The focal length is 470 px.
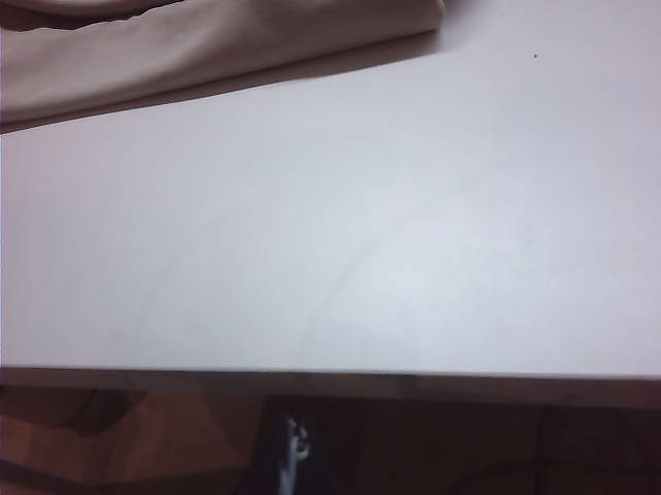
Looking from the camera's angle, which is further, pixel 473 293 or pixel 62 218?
pixel 62 218

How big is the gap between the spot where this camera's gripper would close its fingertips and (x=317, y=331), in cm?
9.2

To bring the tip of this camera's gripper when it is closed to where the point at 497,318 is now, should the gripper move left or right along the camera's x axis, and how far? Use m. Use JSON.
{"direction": "right", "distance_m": 0.067}

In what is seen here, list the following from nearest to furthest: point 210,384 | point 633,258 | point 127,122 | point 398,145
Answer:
point 633,258, point 210,384, point 398,145, point 127,122

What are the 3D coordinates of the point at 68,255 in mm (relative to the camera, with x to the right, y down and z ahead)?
(-151, 5, 266)

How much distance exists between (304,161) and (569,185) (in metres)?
0.130

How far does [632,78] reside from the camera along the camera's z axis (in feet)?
0.721

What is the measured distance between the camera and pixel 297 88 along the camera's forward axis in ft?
0.983

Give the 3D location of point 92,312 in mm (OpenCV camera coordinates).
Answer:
(-120, 33, 232)

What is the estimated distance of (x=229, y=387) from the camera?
7.79 inches

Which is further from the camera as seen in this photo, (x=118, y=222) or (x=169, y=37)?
(x=169, y=37)

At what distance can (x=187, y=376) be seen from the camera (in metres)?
0.199

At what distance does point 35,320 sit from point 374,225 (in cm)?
18.0

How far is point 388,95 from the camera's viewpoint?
26.7 centimetres

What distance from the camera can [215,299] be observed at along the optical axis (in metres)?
0.214

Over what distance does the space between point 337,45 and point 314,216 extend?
0.445ft

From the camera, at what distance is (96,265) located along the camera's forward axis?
9.96 inches

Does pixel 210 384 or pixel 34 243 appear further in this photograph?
pixel 34 243

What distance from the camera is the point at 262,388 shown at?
193 mm

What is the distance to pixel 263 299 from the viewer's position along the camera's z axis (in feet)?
0.676

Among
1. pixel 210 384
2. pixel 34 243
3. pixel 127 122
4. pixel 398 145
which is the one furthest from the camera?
pixel 127 122

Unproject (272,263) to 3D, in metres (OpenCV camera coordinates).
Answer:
(-0.030, 0.008, 0.217)

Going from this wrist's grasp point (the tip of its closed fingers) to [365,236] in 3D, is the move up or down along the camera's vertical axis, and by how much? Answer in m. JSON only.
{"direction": "up", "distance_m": 0.041}

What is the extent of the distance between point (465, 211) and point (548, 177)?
0.123 ft

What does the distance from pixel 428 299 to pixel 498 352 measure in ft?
0.107

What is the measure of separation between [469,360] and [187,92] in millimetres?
277

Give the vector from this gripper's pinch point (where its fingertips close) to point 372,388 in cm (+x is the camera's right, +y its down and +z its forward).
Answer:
(2.2, 1.7, 8.2)
